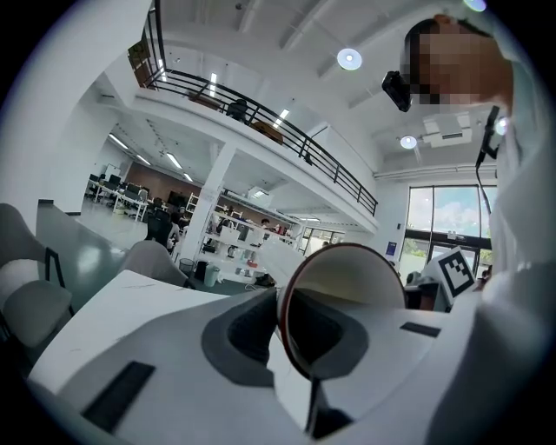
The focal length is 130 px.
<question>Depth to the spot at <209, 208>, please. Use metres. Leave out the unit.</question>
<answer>2.02</answer>
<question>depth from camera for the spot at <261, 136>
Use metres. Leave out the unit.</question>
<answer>2.17</answer>
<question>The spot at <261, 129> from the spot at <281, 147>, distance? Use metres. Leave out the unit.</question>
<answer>0.86</answer>
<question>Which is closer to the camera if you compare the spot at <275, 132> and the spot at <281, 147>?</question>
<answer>spot at <281, 147></answer>
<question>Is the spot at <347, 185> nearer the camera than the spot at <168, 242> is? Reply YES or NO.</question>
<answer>NO</answer>
